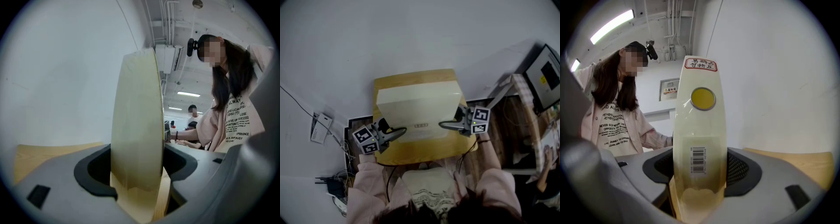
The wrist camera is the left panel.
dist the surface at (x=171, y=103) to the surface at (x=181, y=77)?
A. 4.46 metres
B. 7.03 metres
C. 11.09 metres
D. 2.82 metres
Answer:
D
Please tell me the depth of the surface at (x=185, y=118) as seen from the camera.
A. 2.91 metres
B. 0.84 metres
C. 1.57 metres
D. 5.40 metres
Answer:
D
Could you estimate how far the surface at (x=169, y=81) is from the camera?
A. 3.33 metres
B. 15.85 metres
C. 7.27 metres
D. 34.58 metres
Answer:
A
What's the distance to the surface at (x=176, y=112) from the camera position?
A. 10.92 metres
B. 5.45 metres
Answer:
B
